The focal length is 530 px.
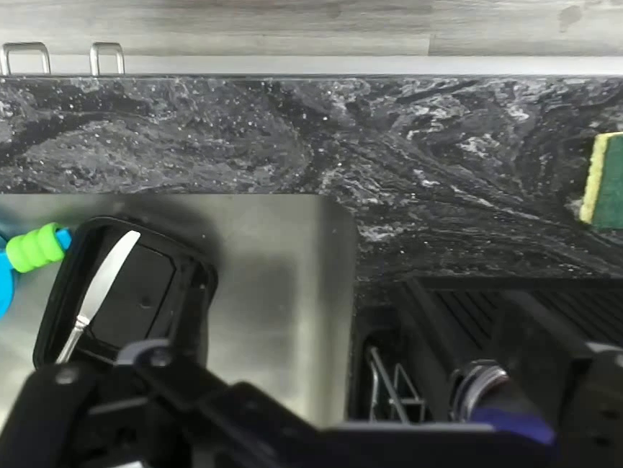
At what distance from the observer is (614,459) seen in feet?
0.272

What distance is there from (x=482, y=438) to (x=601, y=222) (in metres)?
0.404

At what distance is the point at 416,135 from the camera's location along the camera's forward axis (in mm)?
409

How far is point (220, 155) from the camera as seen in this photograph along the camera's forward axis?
390 millimetres

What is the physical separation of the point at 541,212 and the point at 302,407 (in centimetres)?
36.3

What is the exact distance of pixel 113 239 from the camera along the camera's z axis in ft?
1.746

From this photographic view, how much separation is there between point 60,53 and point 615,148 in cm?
45.2

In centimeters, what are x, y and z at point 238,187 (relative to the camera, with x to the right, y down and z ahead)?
(-5.6, -3.5, 40.0)

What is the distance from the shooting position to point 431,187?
42.7 cm

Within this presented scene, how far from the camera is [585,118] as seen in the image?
0.422 m

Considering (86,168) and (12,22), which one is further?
(12,22)

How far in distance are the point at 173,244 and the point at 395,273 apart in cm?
23.6

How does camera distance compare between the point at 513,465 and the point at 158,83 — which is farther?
the point at 158,83

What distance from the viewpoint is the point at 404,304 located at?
383 mm

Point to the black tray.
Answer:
[156, 270]

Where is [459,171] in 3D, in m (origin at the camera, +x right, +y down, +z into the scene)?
(0.114, -0.048, 0.426)

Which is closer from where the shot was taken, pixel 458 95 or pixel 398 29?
pixel 458 95

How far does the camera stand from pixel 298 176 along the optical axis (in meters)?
0.405
